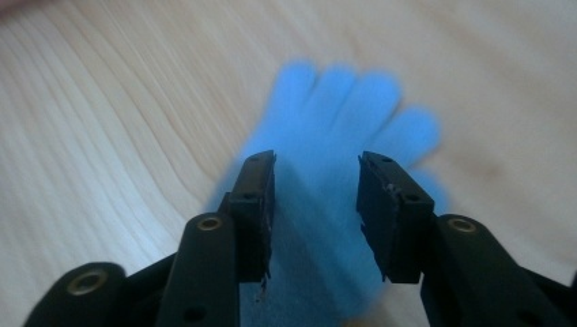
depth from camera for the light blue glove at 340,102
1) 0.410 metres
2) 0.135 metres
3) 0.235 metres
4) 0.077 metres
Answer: 2
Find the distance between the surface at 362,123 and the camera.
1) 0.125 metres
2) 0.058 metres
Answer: 1
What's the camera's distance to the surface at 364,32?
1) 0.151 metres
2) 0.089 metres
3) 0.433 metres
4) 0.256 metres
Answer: 1
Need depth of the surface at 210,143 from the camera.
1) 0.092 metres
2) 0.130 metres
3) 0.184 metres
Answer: 2
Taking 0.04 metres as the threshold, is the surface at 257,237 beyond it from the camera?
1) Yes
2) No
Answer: 1
